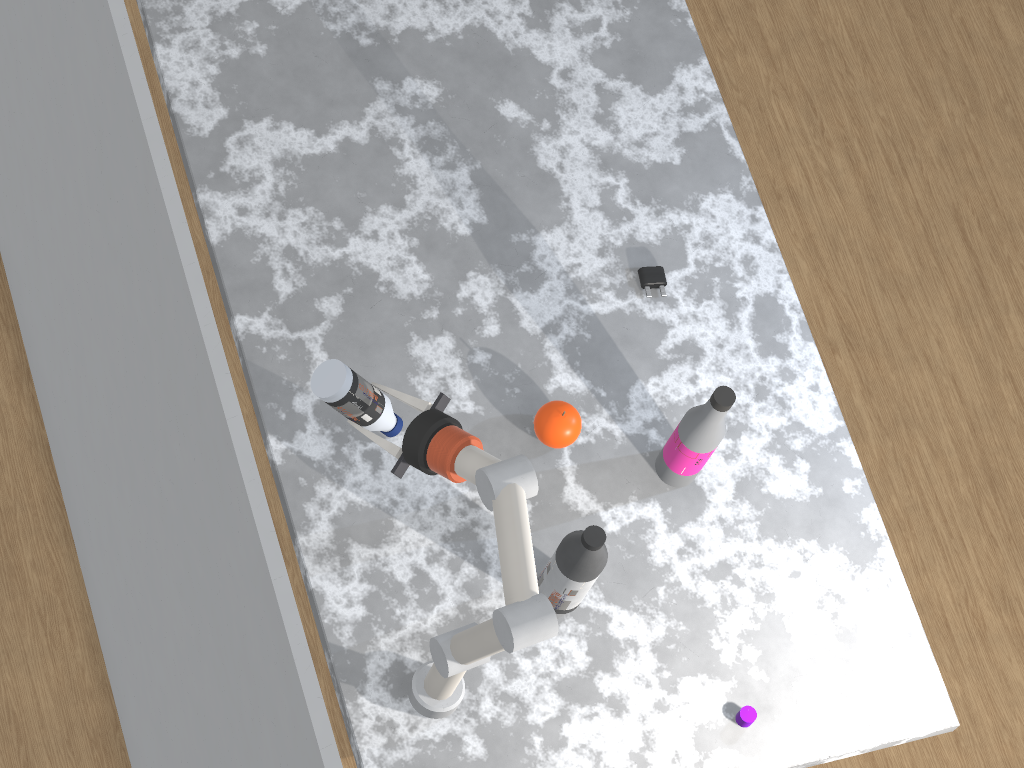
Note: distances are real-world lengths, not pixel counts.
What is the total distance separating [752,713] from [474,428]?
21.13 inches

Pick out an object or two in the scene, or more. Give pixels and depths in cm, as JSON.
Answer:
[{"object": "cap", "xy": [746, 716], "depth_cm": 343.4}]

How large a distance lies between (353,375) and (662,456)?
528 mm

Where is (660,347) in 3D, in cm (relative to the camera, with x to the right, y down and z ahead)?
(20.9, -5.1, 367.3)

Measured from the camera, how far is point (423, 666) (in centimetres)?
334.9

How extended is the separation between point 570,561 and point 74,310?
0.973 meters

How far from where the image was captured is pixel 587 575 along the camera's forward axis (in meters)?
3.342

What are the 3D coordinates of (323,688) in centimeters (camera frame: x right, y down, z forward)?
(-30.9, 49.8, 427.1)

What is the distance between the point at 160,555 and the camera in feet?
11.768

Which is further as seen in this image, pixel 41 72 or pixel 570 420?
pixel 41 72

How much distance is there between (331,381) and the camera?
126.83 inches

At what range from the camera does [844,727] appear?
3481 millimetres

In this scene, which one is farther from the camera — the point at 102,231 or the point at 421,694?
the point at 102,231

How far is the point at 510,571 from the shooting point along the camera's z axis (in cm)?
301.6

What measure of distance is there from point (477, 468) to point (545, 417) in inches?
16.14

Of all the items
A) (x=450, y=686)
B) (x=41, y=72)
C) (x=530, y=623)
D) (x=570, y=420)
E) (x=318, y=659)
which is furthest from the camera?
(x=318, y=659)

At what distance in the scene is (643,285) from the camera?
145.54 inches

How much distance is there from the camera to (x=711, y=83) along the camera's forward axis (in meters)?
3.890
